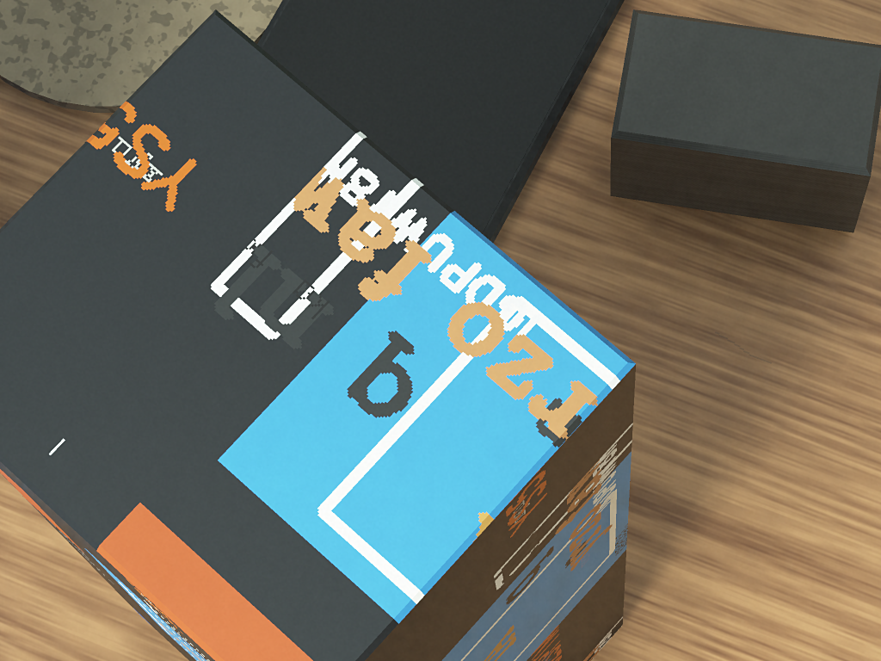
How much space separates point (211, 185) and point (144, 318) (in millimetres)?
21

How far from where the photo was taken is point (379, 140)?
57.0 centimetres

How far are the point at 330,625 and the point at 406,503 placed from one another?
1.9cm

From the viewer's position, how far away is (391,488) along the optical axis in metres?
0.343

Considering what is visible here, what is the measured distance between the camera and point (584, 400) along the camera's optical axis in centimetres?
34.5

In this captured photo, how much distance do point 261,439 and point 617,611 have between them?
7.45 inches

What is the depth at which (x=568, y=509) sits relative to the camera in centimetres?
38.4

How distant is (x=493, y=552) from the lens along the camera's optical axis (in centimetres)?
35.9

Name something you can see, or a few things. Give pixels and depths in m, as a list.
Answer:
- block (746,120): 0.533 m

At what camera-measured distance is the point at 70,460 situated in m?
0.346

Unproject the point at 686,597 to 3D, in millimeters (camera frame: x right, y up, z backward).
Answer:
(52, -57, -546)

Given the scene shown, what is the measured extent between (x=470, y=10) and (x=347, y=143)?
0.226 metres

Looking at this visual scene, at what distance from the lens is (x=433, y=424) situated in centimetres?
34.5

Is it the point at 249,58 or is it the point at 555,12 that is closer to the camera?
the point at 249,58

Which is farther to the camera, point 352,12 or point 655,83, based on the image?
point 352,12

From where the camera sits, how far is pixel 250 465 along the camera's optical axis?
0.345 meters

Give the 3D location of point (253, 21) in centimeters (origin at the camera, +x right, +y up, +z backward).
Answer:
(-4.3, 7.1, -58.5)

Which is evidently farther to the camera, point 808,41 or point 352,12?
point 352,12
